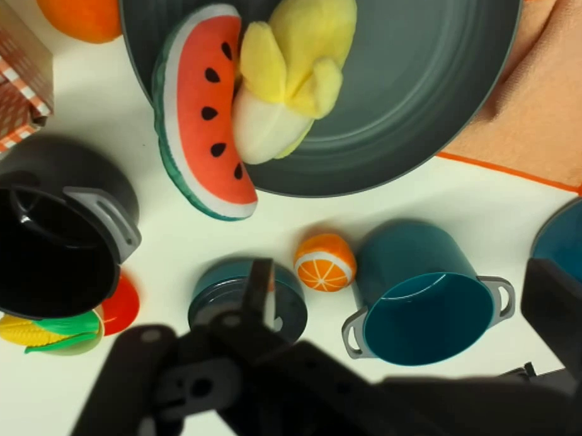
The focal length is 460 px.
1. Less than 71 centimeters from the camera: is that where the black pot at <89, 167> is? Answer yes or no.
yes
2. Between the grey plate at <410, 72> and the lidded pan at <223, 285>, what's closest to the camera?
the grey plate
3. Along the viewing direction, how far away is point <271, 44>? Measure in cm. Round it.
26 centimeters
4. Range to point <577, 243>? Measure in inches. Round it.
16 inches
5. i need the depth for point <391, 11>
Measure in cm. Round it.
32 centimeters
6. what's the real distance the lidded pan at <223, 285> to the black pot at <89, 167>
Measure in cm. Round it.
15 centimeters
